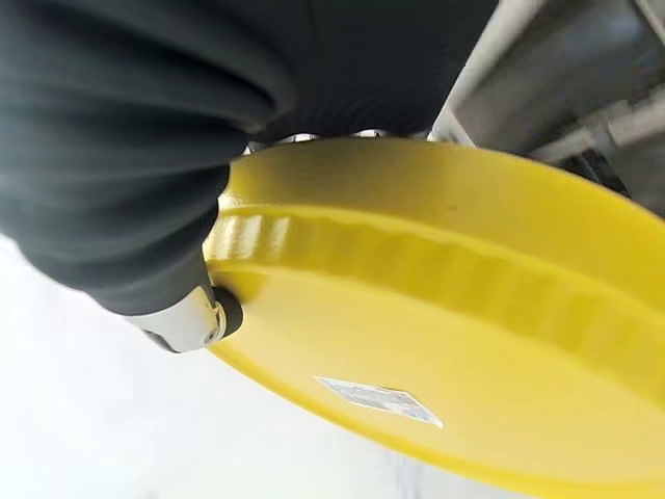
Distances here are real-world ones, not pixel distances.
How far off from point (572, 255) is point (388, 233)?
3.1 centimetres

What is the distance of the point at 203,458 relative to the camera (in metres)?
0.54

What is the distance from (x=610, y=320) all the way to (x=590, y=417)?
0.207 ft

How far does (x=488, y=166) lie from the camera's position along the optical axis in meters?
0.06

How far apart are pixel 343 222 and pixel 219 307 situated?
5.8 centimetres

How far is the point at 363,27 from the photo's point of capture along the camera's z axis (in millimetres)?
60

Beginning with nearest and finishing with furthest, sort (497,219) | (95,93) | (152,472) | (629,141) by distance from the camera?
(95,93) < (497,219) < (629,141) < (152,472)

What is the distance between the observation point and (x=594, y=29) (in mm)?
188

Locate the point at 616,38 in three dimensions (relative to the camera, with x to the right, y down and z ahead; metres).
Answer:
(0.173, -0.130, 0.183)

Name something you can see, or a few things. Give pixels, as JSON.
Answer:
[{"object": "plate", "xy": [457, 344]}]

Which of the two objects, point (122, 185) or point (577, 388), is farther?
point (577, 388)

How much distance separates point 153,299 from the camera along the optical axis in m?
0.07

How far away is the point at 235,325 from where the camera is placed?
125 millimetres

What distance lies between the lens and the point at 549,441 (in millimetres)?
121

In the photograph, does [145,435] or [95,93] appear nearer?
[95,93]

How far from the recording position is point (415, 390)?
0.433 ft

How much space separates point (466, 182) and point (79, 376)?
70.2 centimetres

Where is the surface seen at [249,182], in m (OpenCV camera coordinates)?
(-0.017, -0.022, 0.085)
